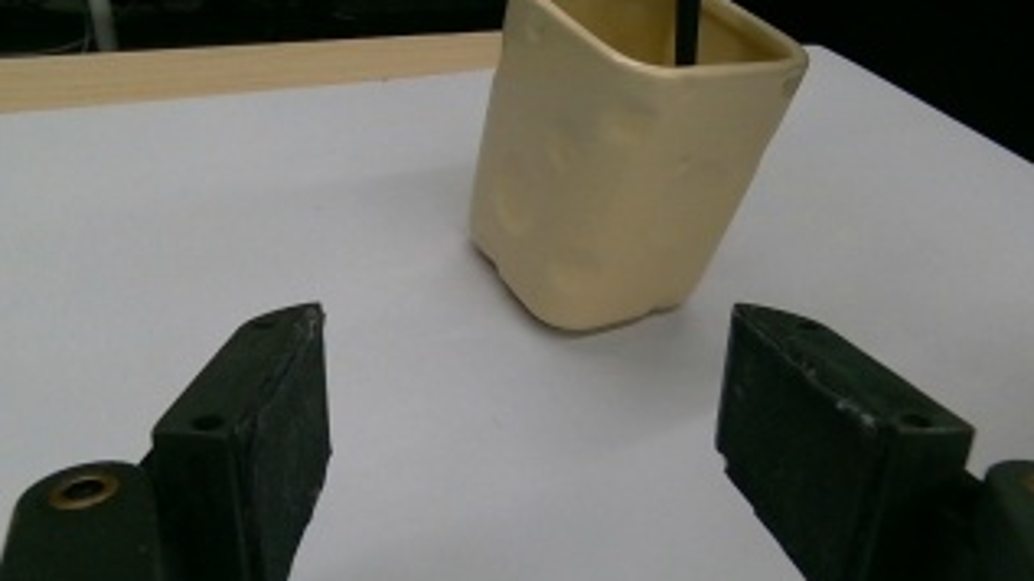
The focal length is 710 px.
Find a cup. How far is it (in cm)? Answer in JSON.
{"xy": [624, 135], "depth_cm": 21.4}
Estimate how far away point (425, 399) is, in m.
0.247
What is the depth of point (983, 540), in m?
0.068
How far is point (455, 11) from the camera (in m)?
1.115
